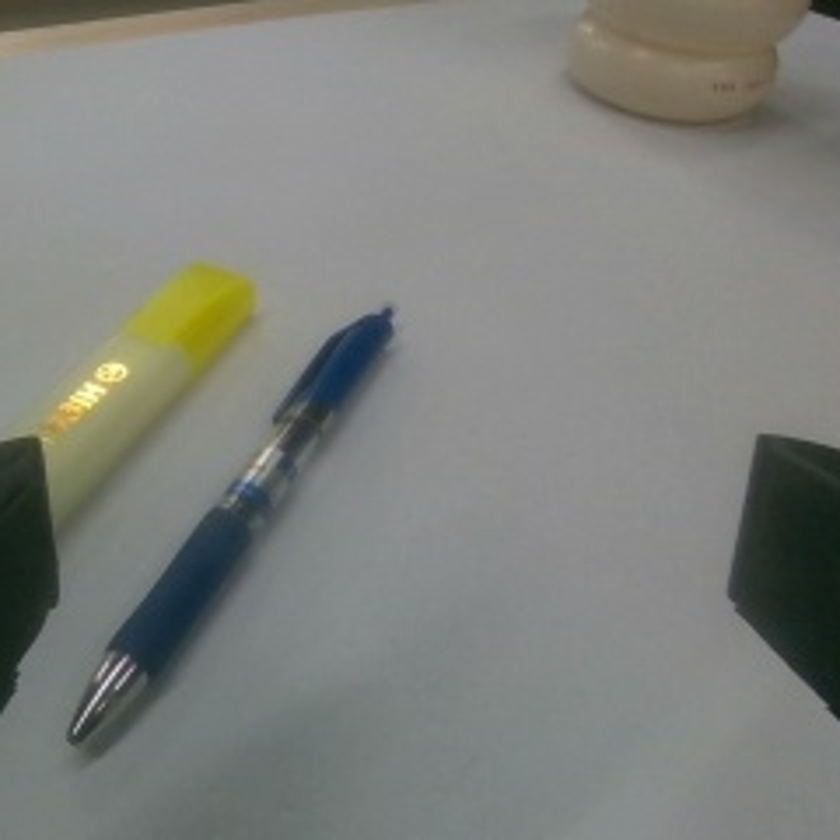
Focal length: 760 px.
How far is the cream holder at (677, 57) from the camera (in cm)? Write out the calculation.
Physical size ≈ 9.5 cm
Edge pixels: (568, 63), (775, 63)
Apparent size = 775 − 568 = 207 px
Depth = focal length × physical size / apparent size = 760 × 9.5 / 207 = 34.9 cm
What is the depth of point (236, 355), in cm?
22.2
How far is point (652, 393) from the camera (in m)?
0.224
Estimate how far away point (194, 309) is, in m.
0.213
